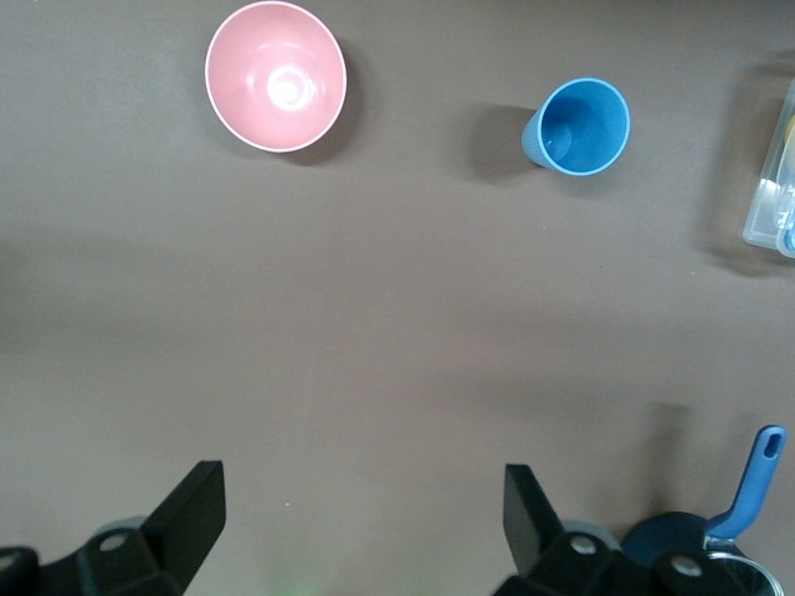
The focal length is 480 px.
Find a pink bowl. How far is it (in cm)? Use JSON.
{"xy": [275, 67], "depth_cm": 49.5}
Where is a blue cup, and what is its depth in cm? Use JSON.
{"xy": [578, 133], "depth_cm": 51.3}
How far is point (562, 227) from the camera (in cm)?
55.1
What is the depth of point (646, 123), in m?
0.527
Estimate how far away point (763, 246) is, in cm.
54.8
